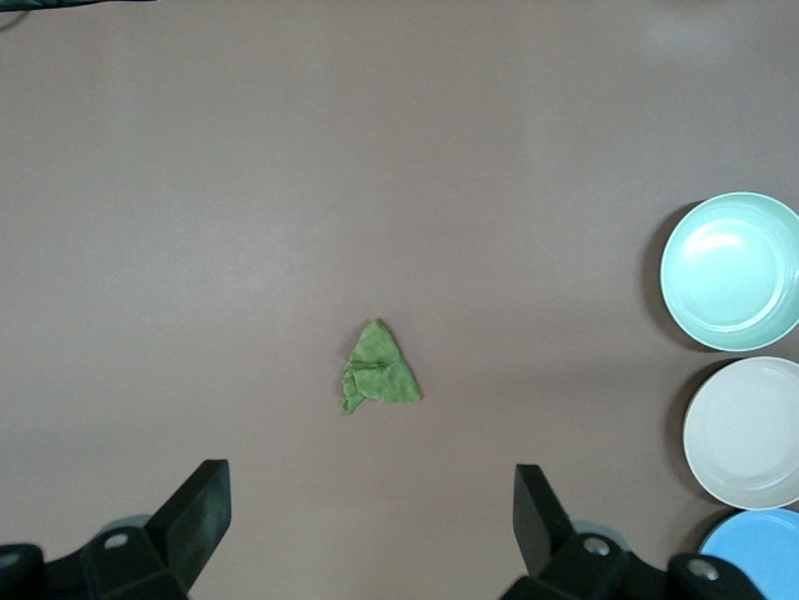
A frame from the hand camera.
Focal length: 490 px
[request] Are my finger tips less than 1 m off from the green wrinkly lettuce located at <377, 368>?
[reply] yes
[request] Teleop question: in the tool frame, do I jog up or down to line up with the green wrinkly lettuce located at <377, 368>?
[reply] down
